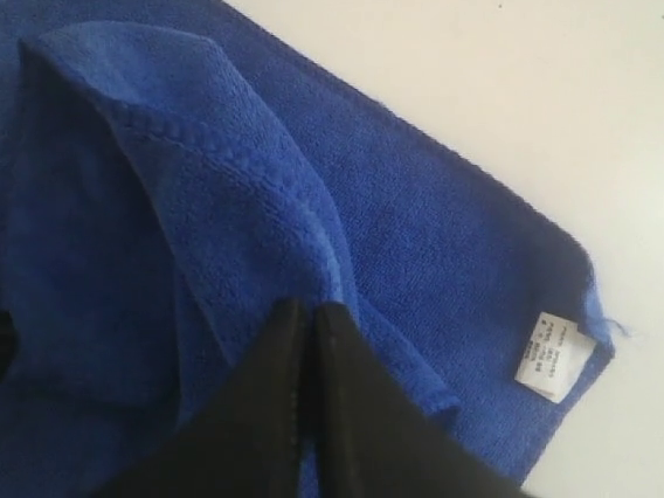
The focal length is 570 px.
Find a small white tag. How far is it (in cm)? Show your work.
Pixel: (557, 354)
Edge pixels: (536, 392), (571, 322)
Size in pixels = sqrt((571 - 536)^2 + (392 - 322)^2) = 78 px
Actual size: about 2.8 cm
Distance from the camera = focal length * actual size / size in pixels = 570 * 2.8 / 78 = 20.5 cm
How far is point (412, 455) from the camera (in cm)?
6.7
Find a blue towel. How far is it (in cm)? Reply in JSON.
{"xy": [153, 173], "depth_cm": 13.8}
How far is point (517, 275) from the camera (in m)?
0.216
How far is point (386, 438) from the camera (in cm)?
7.1
